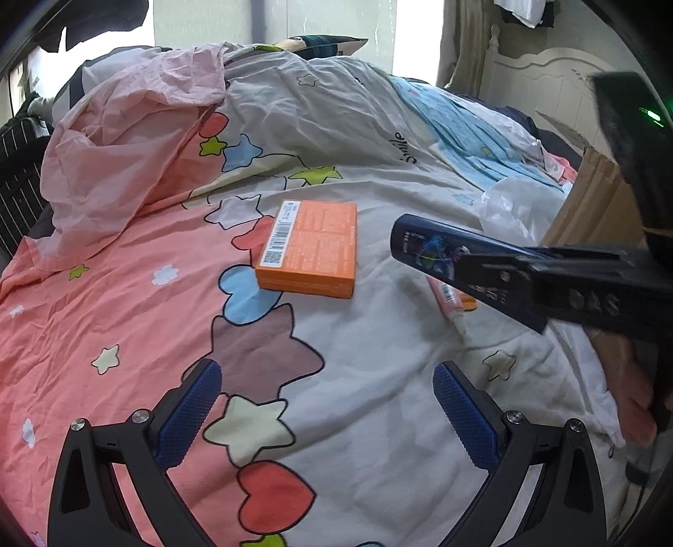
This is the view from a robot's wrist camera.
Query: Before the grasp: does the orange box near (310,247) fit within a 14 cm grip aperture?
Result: yes
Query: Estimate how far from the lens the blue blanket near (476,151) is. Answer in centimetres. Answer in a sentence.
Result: I'd estimate 44.6 cm.
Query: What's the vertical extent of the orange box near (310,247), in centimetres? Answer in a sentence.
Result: It's 2.6 cm tall.
